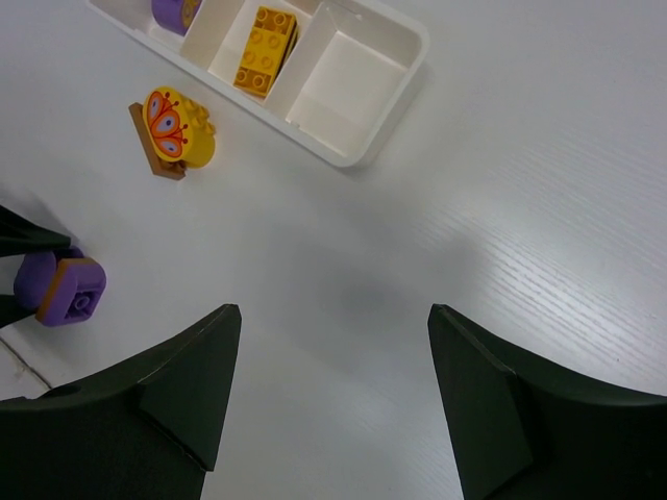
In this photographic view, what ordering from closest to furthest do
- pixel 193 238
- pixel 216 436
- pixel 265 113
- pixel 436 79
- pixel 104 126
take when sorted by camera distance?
pixel 216 436 < pixel 265 113 < pixel 436 79 < pixel 193 238 < pixel 104 126

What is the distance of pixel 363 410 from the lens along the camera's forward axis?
1.032 feet

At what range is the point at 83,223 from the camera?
389 mm

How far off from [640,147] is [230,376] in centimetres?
28.6

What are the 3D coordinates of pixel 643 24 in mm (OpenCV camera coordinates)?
(196, -149, 263)

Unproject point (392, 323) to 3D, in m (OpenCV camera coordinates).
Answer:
(0.039, 0.051, 0.308)

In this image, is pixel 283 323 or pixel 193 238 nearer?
pixel 283 323

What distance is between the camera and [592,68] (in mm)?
271

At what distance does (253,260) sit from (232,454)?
0.166 metres

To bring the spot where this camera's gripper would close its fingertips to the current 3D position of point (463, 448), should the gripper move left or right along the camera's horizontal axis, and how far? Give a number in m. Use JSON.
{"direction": "right", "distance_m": 0.036}

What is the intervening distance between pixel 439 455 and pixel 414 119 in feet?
0.816

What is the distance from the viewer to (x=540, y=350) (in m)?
0.280

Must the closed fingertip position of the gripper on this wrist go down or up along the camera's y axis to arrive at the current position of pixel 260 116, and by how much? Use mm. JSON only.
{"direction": "up", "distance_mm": 114}

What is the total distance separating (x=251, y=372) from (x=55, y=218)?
0.253 meters

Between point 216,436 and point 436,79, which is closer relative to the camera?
point 216,436

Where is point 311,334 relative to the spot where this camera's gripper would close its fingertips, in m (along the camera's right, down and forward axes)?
(-0.021, 0.042, 0.177)

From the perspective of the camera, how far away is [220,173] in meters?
0.348

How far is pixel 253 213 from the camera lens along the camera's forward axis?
0.339 m

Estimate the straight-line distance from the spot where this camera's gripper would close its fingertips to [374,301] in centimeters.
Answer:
16.6

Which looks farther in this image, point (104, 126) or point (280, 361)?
point (104, 126)

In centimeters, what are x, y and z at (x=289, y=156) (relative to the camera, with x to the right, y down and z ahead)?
(-4.2, -7.9, 33.1)

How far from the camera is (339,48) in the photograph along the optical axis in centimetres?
31.4

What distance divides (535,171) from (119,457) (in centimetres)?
28.8

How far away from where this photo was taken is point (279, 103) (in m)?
0.309

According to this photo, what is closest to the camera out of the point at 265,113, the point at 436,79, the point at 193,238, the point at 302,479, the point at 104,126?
the point at 265,113

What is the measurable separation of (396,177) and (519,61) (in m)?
0.115

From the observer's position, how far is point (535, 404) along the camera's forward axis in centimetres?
7.1
